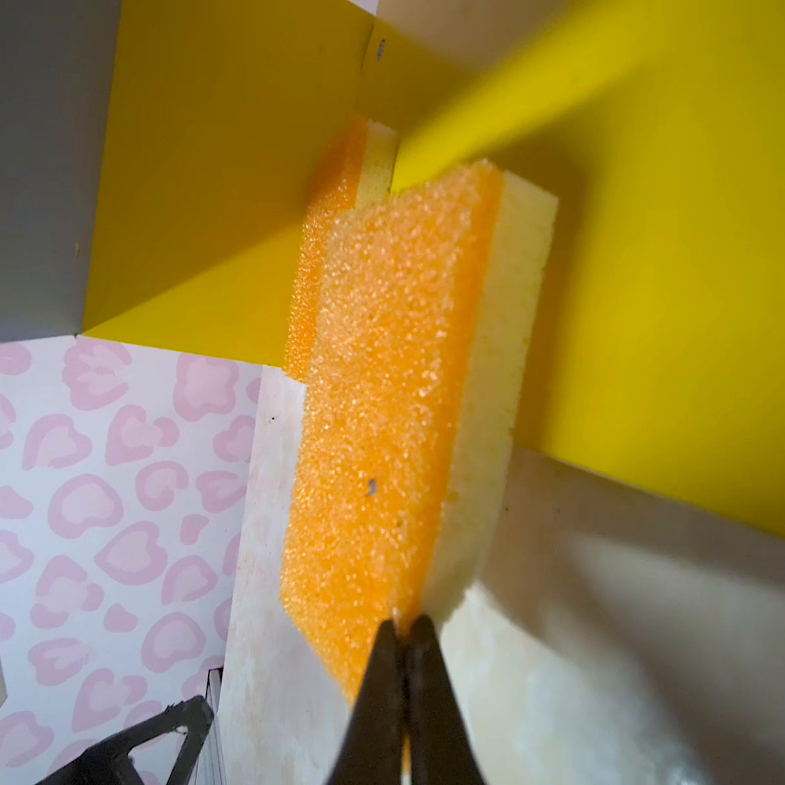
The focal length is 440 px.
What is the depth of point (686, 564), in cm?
8.3
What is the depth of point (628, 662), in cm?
9.1
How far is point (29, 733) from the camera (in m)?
0.50
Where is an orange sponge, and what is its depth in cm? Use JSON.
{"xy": [437, 257], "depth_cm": 8.9}
